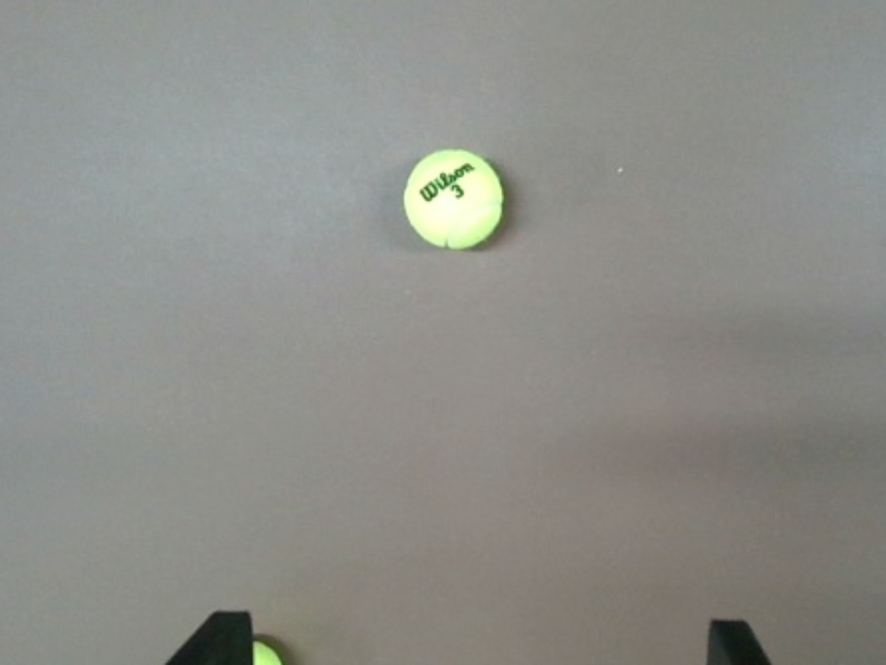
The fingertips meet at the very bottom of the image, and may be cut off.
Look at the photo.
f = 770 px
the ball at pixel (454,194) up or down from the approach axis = Up
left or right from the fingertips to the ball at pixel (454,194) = Left
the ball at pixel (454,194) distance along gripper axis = 14.4 in
